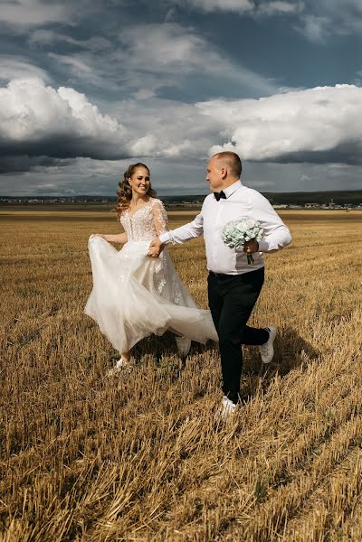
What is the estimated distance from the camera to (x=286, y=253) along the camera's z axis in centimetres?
2211

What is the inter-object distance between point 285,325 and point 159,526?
5.57 m

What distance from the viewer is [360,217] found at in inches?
2950

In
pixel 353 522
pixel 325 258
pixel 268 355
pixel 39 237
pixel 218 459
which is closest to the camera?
pixel 353 522

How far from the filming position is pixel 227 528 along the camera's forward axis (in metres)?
3.21

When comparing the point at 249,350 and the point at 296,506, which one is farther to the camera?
the point at 249,350

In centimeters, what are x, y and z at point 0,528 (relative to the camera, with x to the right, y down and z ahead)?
(-120, 171, 310)

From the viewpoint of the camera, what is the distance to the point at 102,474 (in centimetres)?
369

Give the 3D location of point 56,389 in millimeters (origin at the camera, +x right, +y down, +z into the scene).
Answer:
(-1442, 1379, 5418)

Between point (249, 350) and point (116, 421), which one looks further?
point (249, 350)

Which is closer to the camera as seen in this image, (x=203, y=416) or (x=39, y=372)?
(x=203, y=416)

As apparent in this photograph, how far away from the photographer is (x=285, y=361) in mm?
6496

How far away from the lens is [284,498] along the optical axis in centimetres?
340

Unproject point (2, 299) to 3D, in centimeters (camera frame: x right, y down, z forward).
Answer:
(-418, 67, 1094)

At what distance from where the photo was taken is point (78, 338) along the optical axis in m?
7.59

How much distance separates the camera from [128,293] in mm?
5836

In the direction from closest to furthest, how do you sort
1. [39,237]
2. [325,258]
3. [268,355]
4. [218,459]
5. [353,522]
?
1. [353,522]
2. [218,459]
3. [268,355]
4. [325,258]
5. [39,237]

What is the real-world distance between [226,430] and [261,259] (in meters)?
1.69

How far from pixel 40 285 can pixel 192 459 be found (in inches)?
398

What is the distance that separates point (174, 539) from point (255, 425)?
68.9 inches

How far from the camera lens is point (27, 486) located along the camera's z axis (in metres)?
3.62

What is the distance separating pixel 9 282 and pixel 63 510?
37.6 ft

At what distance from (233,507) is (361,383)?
298cm
